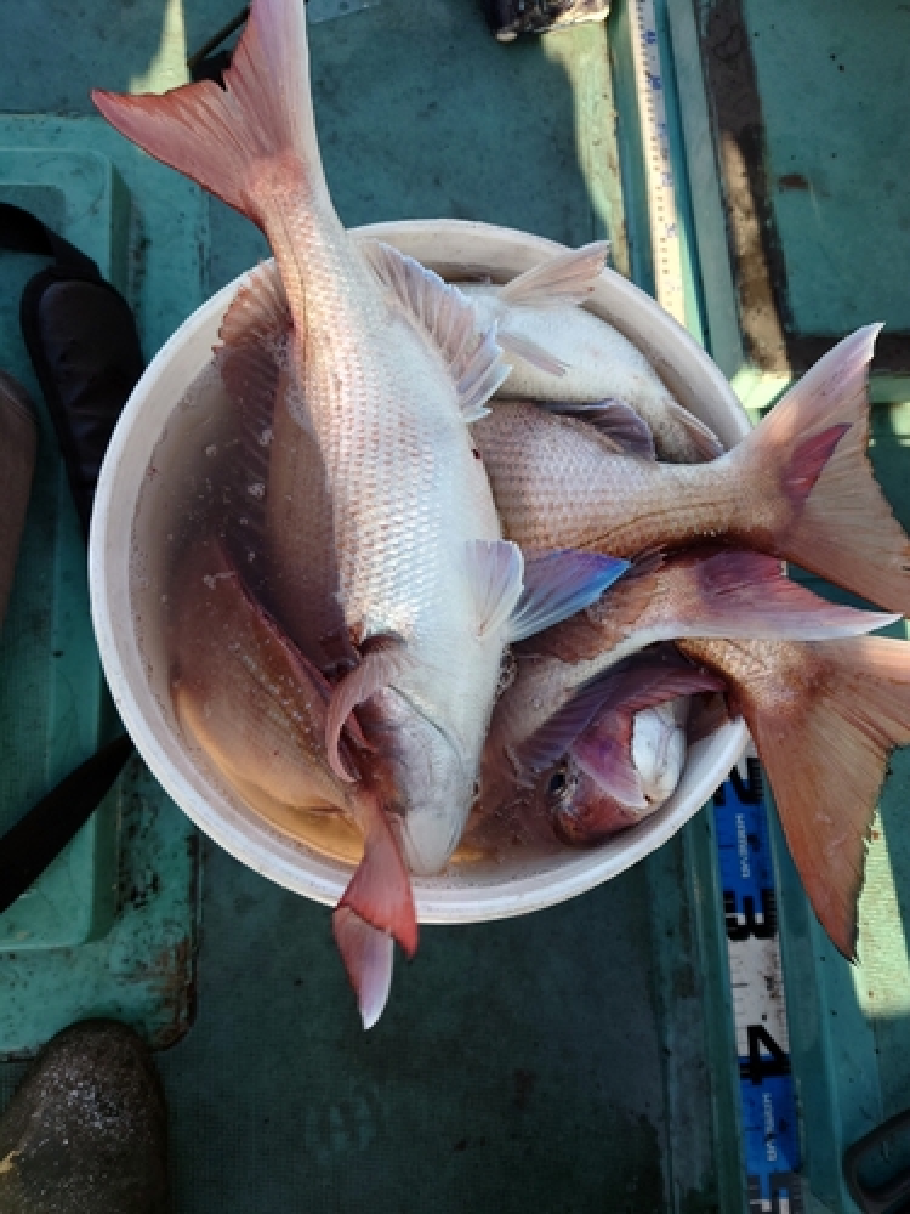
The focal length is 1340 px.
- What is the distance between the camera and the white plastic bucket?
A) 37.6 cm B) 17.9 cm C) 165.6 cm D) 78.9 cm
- D)
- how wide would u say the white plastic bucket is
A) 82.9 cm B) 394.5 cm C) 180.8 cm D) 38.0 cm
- D)
